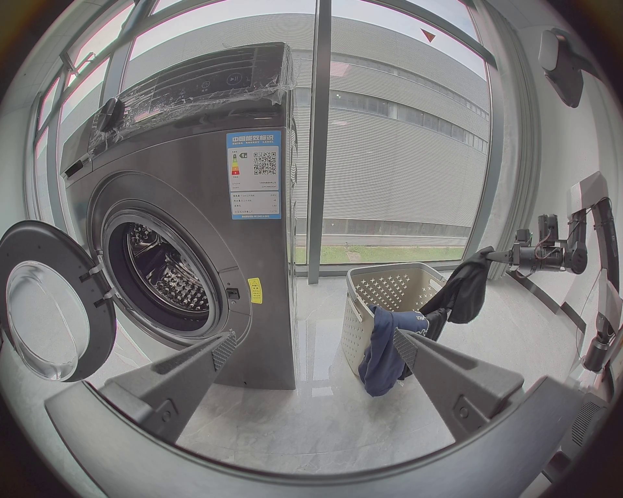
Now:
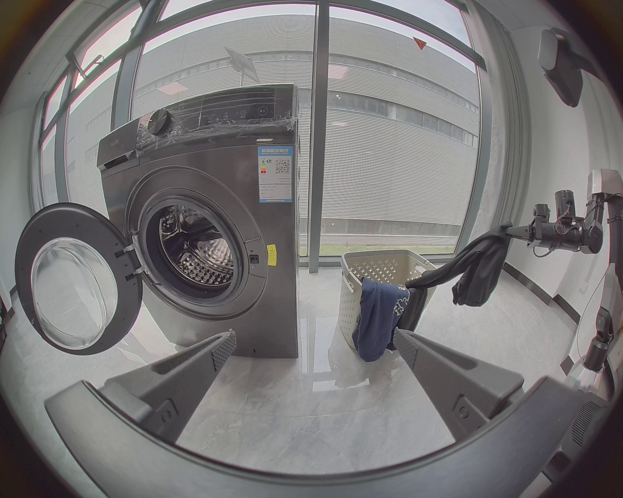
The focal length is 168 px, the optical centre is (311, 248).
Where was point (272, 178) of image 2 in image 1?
[250, 182]
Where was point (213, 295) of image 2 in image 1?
[191, 327]
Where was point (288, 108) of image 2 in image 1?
[274, 73]
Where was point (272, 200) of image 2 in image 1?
[251, 215]
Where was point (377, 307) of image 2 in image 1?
[392, 344]
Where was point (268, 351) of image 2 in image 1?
[261, 383]
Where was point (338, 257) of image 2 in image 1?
[341, 267]
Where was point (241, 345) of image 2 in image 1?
[230, 376]
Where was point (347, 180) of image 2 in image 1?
[351, 181]
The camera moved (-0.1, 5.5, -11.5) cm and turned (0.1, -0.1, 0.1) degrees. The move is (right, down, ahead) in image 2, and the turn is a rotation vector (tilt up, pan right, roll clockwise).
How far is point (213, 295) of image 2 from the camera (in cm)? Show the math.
Match in image 1: (191, 327)
Lens distortion: too large to triangulate
Estimated depth ≈ 45.7 cm
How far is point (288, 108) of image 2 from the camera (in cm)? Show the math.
Match in image 1: (274, 73)
Lens distortion: too large to triangulate
Estimated depth ≈ 24.8 cm
